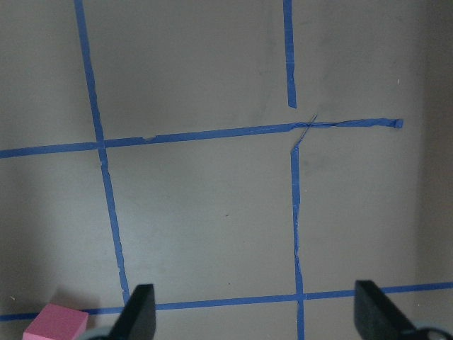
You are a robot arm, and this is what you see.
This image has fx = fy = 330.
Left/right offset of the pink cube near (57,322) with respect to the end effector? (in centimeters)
left by 24.4 cm
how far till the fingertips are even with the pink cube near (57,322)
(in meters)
about 0.261 m
